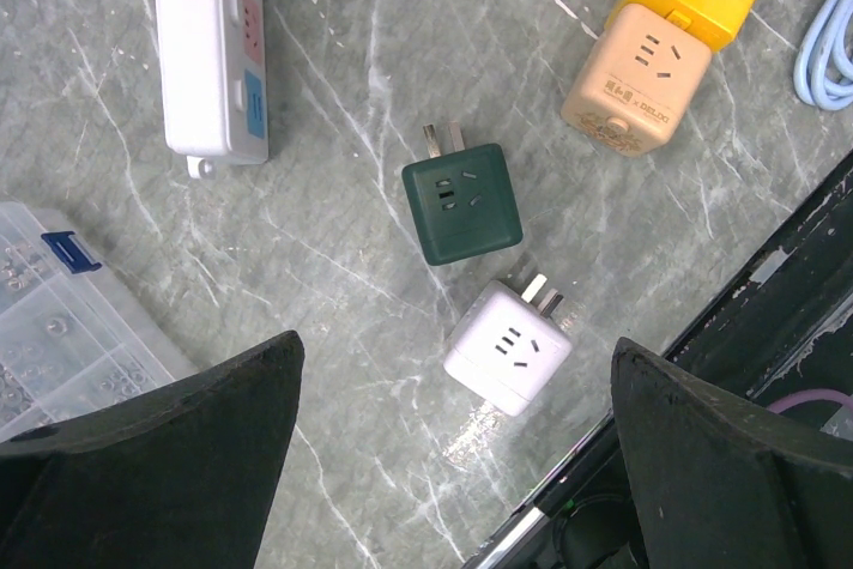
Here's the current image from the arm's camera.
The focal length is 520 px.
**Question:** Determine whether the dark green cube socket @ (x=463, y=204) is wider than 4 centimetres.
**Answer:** yes

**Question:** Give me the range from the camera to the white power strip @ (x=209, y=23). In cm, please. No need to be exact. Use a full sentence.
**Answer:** The white power strip @ (x=209, y=23) has a depth from the camera of 24 centimetres.

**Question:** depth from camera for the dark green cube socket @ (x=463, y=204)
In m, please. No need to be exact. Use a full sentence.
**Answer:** The dark green cube socket @ (x=463, y=204) appears at a camera distance of 0.28 metres.

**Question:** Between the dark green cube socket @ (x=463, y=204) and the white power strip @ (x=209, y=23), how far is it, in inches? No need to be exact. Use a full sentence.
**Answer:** A string stretched from the white power strip @ (x=209, y=23) to the dark green cube socket @ (x=463, y=204) would measure 6 inches.

